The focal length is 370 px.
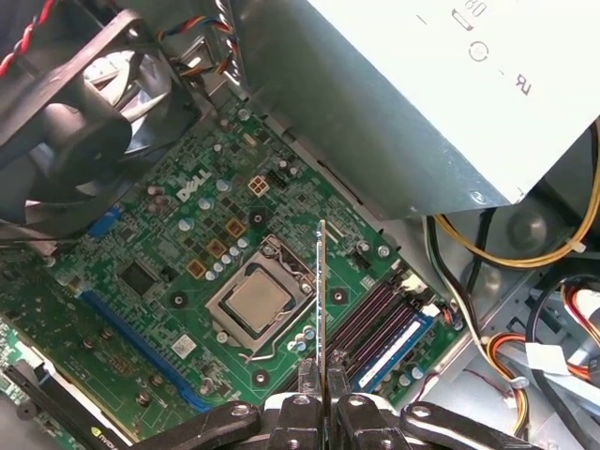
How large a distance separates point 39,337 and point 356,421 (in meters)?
0.162

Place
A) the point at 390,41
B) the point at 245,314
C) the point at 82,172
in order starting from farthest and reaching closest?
the point at 245,314 → the point at 82,172 → the point at 390,41

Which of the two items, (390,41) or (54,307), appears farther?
(54,307)

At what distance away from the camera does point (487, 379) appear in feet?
0.888

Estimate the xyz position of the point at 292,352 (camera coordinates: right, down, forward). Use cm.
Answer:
(-0.5, 8.2, 25.1)

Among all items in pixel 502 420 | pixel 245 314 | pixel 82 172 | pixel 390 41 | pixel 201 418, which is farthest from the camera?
pixel 502 420

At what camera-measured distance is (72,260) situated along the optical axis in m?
0.243

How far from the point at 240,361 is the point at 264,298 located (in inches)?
1.82

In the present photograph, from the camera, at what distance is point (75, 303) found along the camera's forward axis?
8.73 inches

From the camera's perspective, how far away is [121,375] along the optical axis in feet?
0.657

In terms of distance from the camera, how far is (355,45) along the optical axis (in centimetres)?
11.2

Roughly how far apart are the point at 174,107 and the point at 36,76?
77 mm

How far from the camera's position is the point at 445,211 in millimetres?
159

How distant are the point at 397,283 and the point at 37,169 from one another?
0.201 meters

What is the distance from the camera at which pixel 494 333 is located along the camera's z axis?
0.868 feet

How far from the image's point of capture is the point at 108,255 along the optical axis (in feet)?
0.803

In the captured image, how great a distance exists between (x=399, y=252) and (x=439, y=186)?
128mm

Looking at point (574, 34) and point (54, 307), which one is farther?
point (54, 307)

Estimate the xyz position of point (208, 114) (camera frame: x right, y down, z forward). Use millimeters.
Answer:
(-54, -69, 223)

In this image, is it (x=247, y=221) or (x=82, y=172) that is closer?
(x=82, y=172)

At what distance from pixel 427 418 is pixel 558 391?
155 millimetres

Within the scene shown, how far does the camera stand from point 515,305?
26.6cm

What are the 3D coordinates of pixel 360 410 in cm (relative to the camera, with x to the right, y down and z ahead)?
(1.6, 4.7, 9.7)
